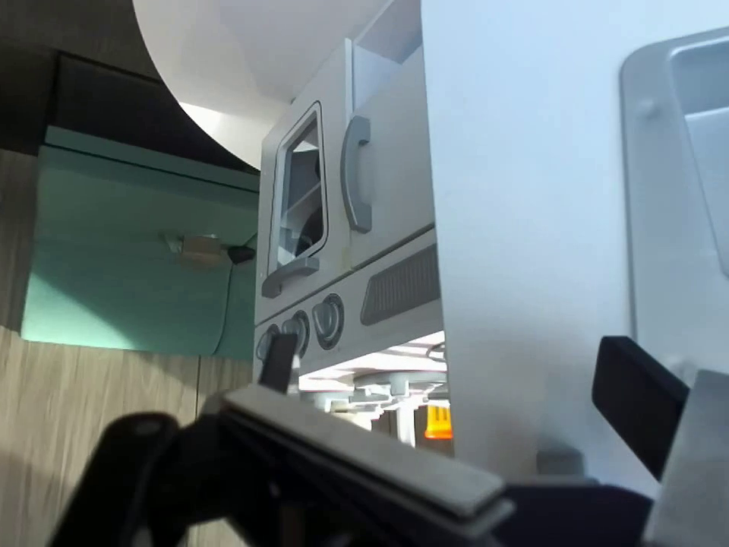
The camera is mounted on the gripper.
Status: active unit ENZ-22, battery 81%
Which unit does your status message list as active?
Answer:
The active unit is ENZ-22.
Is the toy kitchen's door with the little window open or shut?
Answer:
shut
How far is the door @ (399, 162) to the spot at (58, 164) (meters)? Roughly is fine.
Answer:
1.6 meters
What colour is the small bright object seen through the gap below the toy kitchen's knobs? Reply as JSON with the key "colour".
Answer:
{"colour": "orange"}
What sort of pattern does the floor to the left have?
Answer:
wood grain
